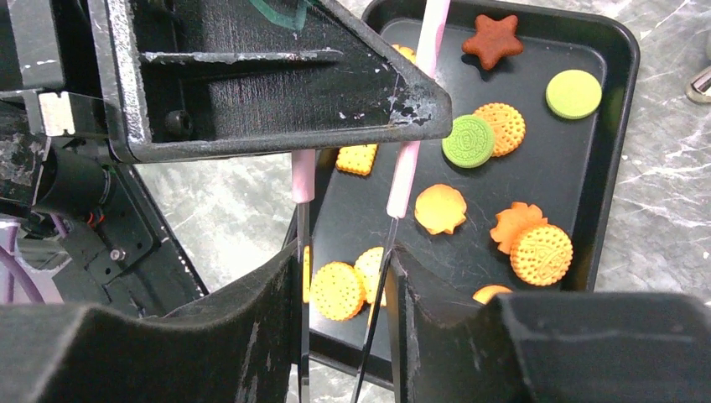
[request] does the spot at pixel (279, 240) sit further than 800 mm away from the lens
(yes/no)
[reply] No.
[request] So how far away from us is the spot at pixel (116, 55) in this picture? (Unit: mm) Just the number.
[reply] 83
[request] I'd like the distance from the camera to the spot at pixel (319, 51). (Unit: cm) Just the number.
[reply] 9.6
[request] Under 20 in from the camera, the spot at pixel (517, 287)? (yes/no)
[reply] Yes.
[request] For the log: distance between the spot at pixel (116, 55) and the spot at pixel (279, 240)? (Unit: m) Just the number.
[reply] 0.267
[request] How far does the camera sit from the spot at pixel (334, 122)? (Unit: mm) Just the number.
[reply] 99
